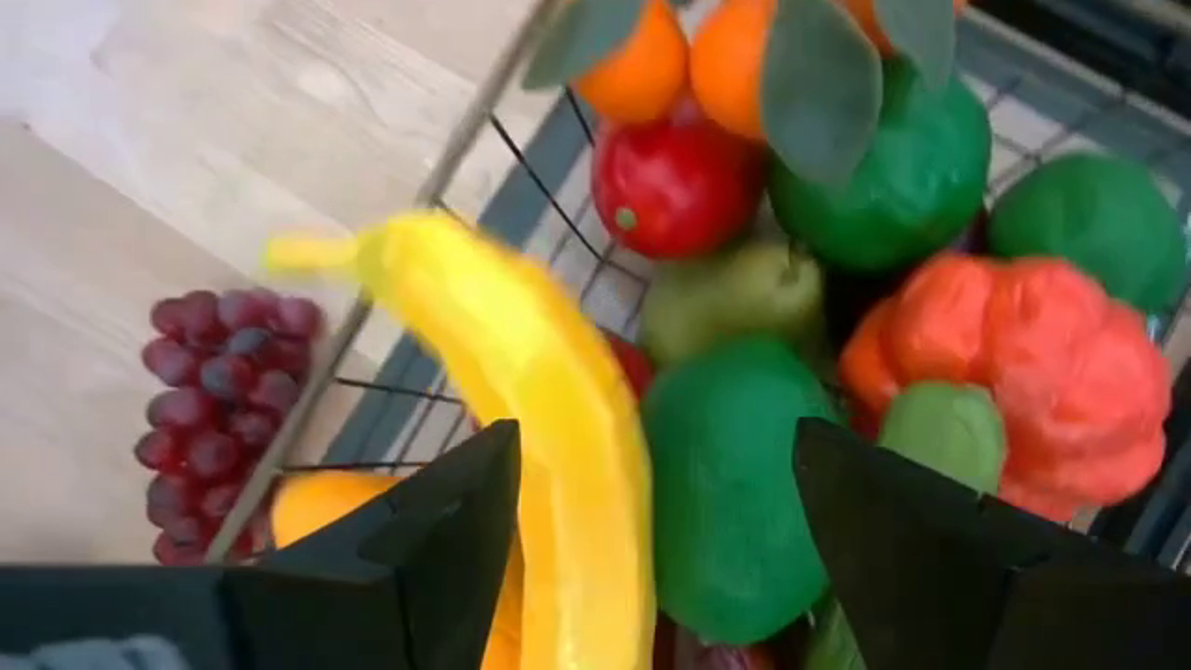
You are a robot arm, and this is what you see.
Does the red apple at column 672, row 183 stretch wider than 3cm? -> yep
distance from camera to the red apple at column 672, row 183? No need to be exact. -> 19cm
